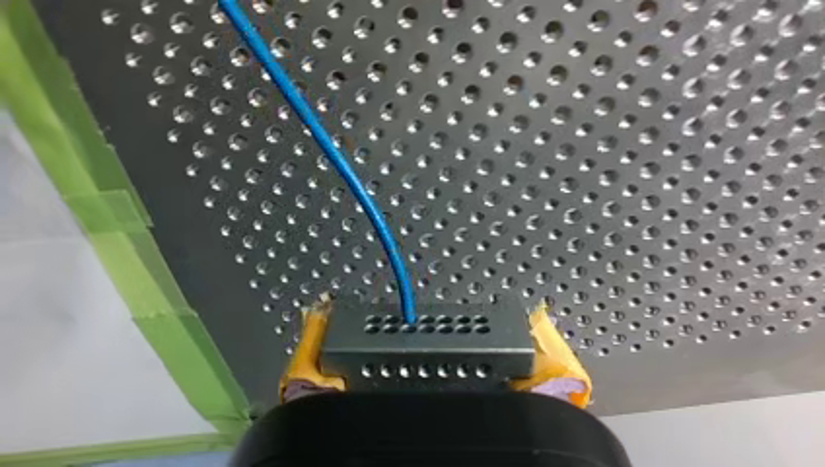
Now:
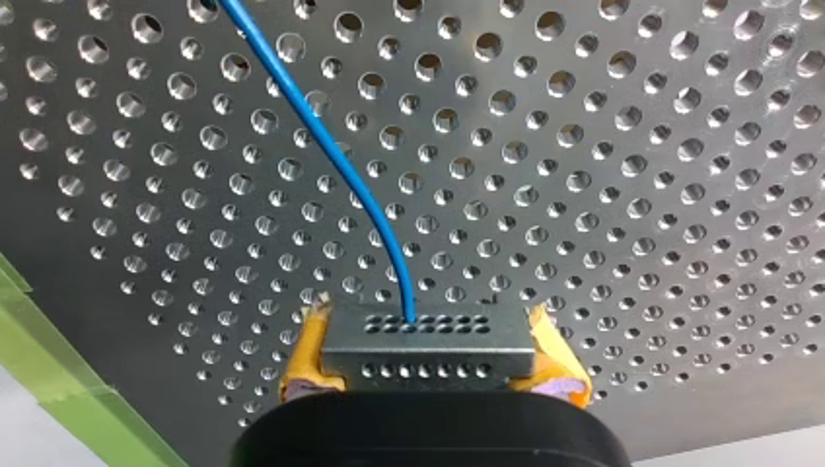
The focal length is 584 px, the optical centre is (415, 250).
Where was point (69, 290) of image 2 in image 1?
[183, 223]
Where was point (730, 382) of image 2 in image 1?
[706, 350]
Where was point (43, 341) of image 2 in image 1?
[152, 264]
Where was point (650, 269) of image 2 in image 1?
[649, 249]
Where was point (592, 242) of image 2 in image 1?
[605, 222]
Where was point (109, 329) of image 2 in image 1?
[208, 259]
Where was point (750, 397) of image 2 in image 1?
[720, 368]
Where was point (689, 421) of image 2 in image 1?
[669, 385]
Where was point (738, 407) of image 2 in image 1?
[710, 376]
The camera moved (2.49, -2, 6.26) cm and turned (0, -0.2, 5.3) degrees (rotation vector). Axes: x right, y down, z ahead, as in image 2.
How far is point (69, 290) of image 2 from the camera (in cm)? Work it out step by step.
Match in image 1: (183, 223)
Lens distortion: small
Corrected for the turn = (183, 223) rotated by (0, 0.2, -5.3) degrees = (184, 244)
Disparity in x = 184 − 69 = 115 px
Pixels from centre = 184 − 415 = -231 px
Depth = (focal length × move right − pixels from centre × move ahead) ÷ disparity = (584 × 2.49 − (-231) × 6.26) ÷ 115 = (1454.16 − (-1446.06)) ÷ 115 = 2900.22 ÷ 115 = 25.2 cm
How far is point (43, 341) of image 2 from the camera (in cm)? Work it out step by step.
Match in image 1: (152, 264)
Lens distortion: small
Corrected for the turn = (152, 264) rotated by (0, 0.2, -5.3) degrees = (157, 288)
Disparity in x = 157 − 43 = 114 px
Pixels from centre = 157 − 415 = -258 px
Depth = (focal length × move right − pixels from centre × move ahead) ÷ disparity = (584 × 2.49 − (-258) × 6.26) ÷ 114 = (1454.16 − (-1615.08)) ÷ 114 = 3069.24 ÷ 114 = 26.9 cm
